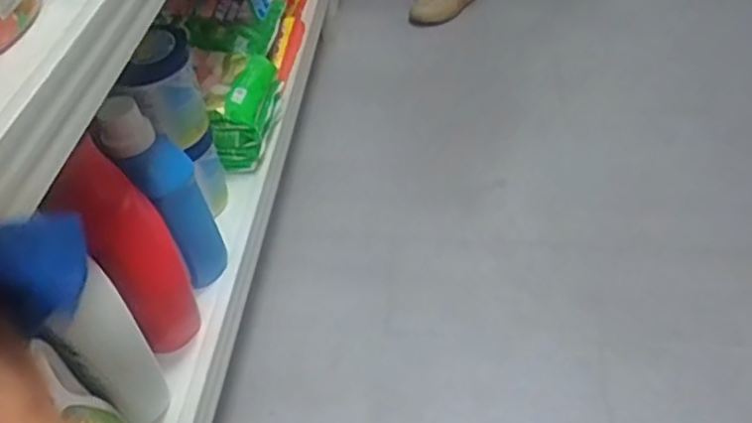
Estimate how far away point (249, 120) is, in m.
1.079
